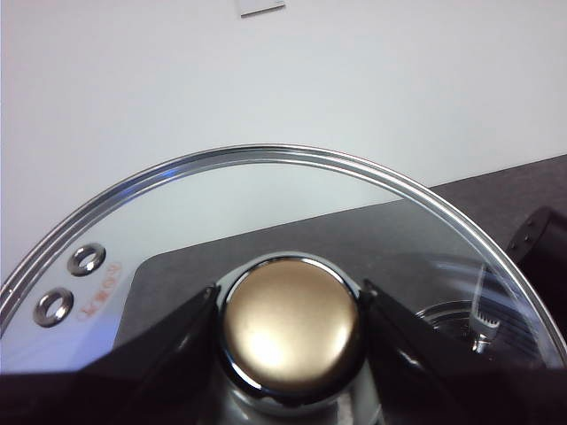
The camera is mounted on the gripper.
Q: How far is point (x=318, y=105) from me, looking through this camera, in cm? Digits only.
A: 87.9
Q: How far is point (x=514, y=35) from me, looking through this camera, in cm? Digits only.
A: 86.1
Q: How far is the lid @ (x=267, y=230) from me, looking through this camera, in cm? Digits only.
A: 96.2
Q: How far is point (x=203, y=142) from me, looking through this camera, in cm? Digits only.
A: 88.4
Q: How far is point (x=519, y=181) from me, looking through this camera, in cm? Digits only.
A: 95.1
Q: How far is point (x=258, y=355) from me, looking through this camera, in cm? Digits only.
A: 10.2
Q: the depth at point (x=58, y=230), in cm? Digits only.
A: 20.2
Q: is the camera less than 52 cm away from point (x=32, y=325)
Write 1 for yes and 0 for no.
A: 1
